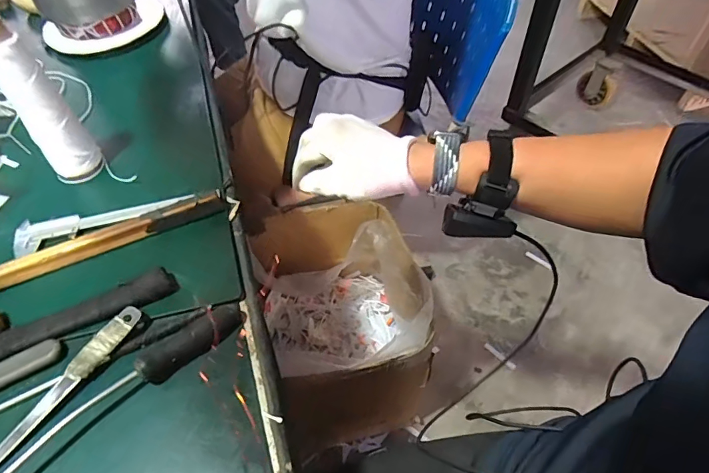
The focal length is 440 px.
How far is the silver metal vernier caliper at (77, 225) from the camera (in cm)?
49.8
